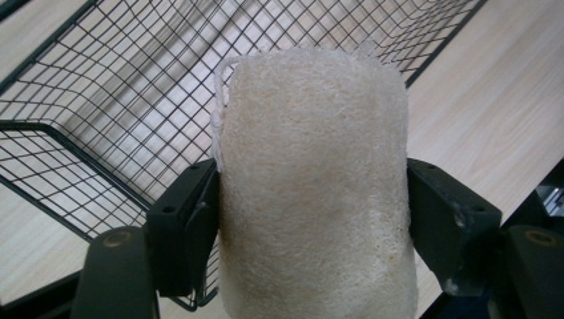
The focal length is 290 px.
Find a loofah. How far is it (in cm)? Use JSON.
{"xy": [313, 193], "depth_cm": 7.6}
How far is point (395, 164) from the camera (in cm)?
8.3
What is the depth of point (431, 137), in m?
0.272
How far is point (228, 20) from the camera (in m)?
0.219
